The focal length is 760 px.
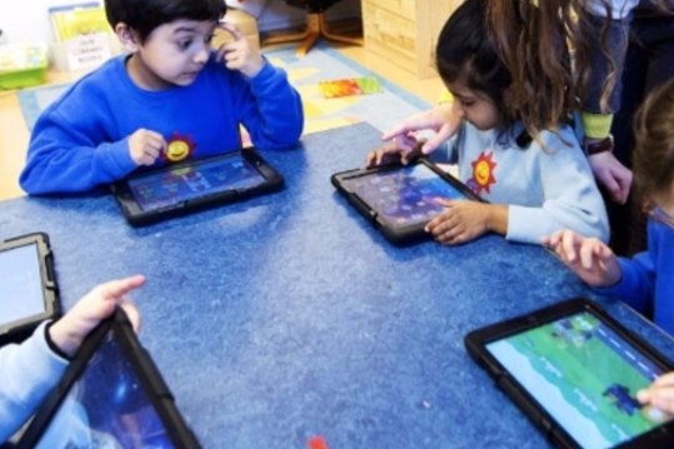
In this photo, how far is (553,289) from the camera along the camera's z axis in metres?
0.89

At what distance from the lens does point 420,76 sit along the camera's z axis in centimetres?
380

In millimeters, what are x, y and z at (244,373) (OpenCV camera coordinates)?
(-94, 149, 766)

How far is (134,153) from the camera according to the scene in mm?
1208

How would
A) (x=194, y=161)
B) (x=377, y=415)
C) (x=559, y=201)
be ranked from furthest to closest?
1. (x=194, y=161)
2. (x=559, y=201)
3. (x=377, y=415)

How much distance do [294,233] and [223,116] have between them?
50cm

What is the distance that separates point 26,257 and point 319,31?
3.78 meters

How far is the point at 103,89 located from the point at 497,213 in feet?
2.58

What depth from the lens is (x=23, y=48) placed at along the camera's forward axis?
399 centimetres

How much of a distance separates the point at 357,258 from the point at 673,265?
1.26 feet

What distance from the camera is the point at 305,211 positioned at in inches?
43.7

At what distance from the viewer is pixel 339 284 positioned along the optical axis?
92 cm

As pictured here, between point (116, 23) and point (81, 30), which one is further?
point (81, 30)

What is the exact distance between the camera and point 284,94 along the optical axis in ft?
4.73

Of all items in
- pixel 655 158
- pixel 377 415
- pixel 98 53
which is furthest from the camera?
pixel 98 53

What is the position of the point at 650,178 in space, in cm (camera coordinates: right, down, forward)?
(34, -5, 87)

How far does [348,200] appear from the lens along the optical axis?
1128 mm

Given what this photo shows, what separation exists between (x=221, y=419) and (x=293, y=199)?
50 centimetres

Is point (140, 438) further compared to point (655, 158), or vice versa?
point (655, 158)

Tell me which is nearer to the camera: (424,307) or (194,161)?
(424,307)

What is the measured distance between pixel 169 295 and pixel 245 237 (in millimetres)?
170

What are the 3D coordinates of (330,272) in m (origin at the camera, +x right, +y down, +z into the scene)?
(-0.01, 0.06, 0.95)

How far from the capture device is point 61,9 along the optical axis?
4169mm
